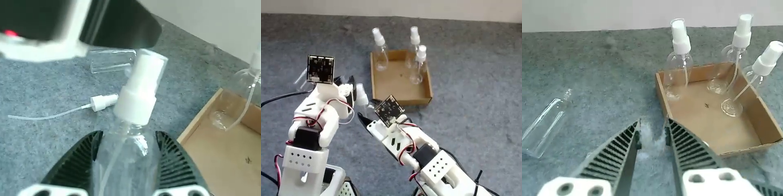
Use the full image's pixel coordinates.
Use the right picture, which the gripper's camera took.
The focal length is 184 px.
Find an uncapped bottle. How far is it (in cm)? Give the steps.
Location: (544, 127)
Endpoints: (526, 153), (571, 90)
Size in the image = sqrt((571 - 526)^2 + (153 - 90)^2) = 77 px
Physical size: about 11.6 cm
Distance from the camera = focal length * physical size / size in the image = 184 * 11.6 / 77 = 27.7 cm
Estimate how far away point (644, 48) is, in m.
0.38
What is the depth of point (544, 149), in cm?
26.6
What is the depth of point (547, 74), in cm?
33.7
